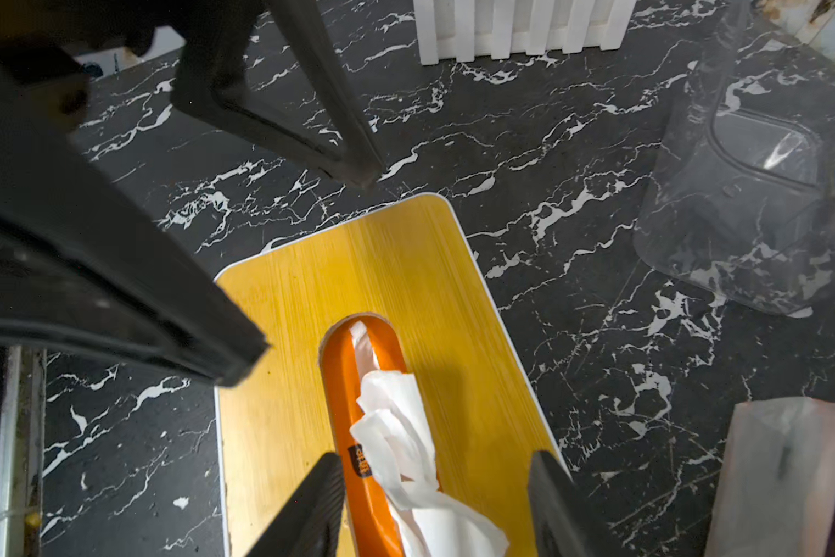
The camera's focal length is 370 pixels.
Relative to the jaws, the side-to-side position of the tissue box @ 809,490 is 155 mm to the right.
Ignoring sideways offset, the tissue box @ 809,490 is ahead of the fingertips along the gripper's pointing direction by 36 mm.
